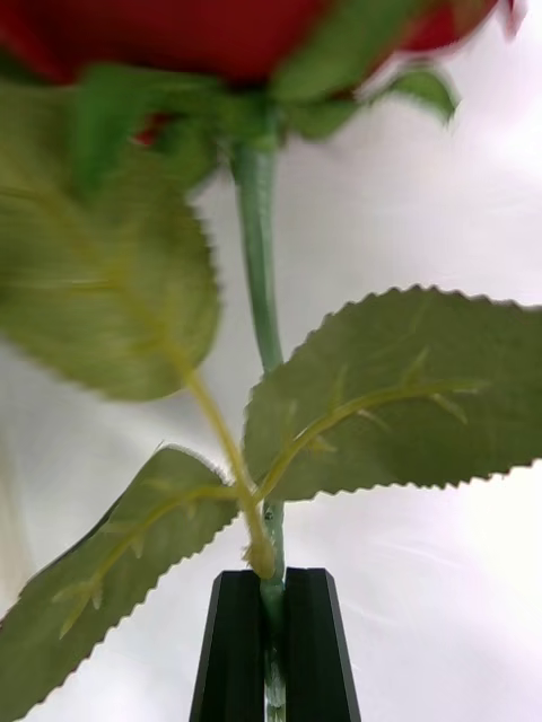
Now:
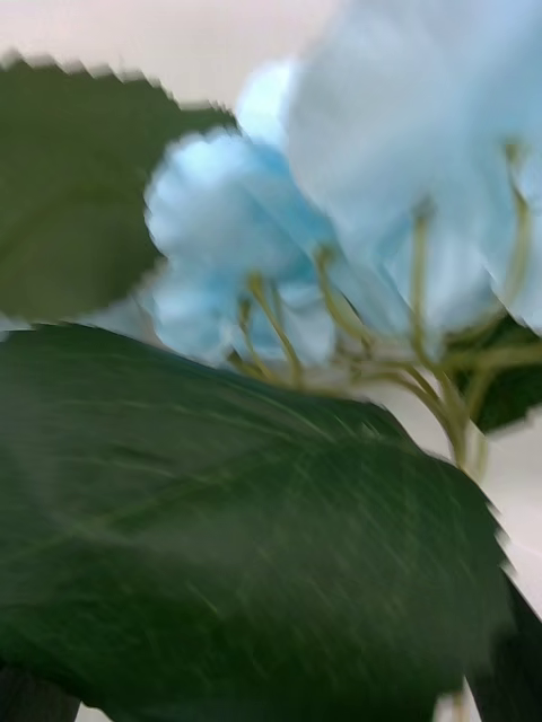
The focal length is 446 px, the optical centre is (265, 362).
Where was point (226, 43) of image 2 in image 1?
out of view
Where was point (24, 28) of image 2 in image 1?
out of view
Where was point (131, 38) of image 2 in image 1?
out of view
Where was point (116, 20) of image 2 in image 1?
out of view
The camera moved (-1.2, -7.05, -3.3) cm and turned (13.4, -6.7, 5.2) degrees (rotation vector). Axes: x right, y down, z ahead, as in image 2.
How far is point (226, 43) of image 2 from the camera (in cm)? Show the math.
In image 1: out of view, so can't triangulate
Depth by eye ≈ 16.2 cm
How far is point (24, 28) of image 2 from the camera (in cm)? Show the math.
In image 1: out of view, so can't triangulate
Depth by eye ≈ 17.3 cm
